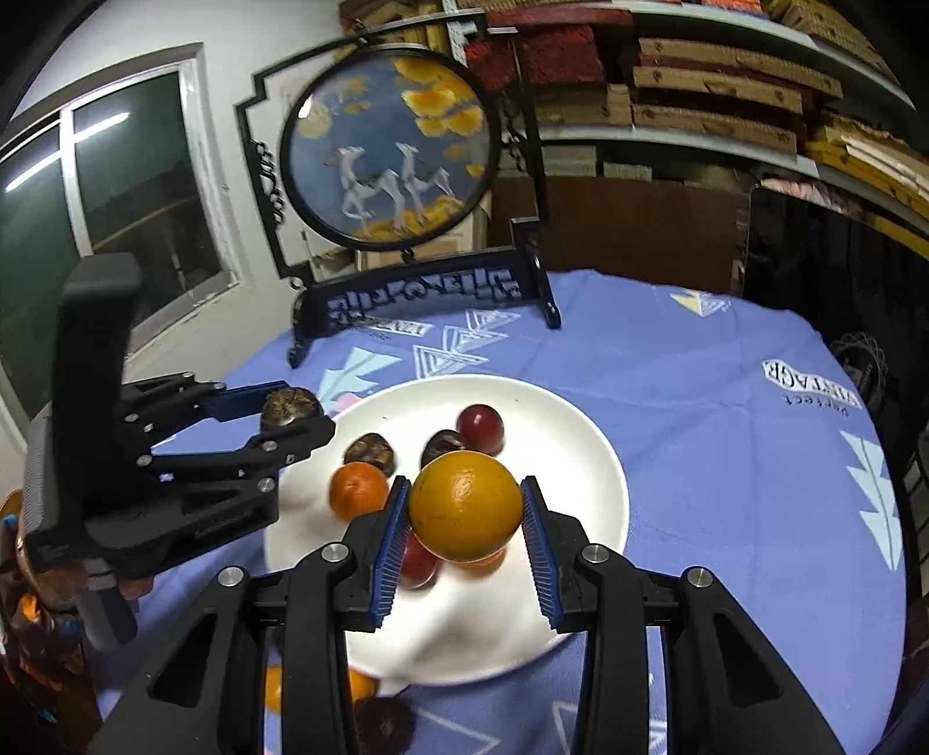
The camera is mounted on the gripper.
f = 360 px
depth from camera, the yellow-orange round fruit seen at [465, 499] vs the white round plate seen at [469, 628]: closer
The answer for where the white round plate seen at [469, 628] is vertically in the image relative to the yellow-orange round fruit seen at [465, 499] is down.
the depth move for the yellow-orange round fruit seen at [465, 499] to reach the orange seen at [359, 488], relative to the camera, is farther
